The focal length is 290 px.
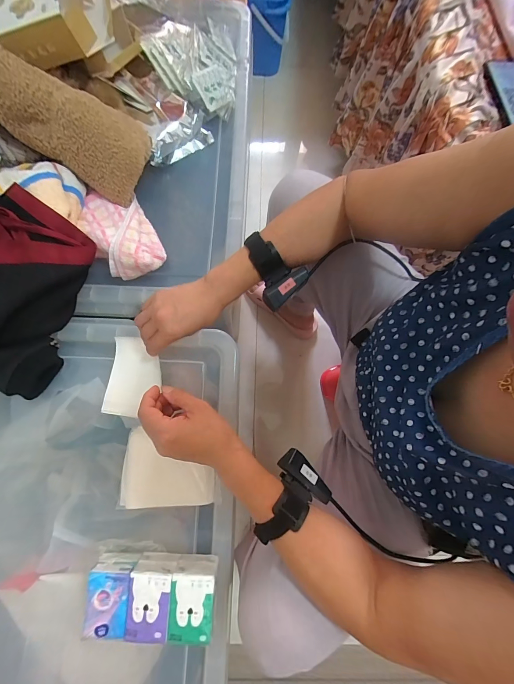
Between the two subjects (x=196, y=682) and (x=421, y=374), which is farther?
(x=196, y=682)

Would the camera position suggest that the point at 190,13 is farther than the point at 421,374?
Yes

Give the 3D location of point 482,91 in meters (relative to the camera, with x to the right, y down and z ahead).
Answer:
(0.351, -0.392, 0.456)

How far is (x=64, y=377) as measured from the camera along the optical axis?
46.1cm

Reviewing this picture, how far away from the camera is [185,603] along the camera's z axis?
0.35 metres

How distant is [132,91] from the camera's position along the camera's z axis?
0.50 meters

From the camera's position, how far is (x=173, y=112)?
0.52 meters

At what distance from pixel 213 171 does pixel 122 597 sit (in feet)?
2.34

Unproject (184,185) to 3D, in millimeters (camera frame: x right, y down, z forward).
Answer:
(-156, -336, 628)

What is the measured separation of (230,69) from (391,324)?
58.6 centimetres

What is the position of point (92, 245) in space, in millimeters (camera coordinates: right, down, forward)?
(-249, -147, 443)

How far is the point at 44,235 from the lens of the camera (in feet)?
1.32

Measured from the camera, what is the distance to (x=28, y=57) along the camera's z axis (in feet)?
1.47

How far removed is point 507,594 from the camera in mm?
206

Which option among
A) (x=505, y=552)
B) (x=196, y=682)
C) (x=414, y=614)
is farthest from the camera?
(x=196, y=682)

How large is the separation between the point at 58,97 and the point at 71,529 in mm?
607

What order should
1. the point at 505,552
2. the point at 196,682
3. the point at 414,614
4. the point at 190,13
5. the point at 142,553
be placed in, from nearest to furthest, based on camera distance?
the point at 505,552, the point at 414,614, the point at 142,553, the point at 196,682, the point at 190,13

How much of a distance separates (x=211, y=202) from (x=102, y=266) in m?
0.31

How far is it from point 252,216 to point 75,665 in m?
1.12

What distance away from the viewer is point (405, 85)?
0.55 m

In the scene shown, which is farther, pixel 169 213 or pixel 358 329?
pixel 169 213

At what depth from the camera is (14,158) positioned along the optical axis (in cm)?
45.7

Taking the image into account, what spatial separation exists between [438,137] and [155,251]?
48.1cm
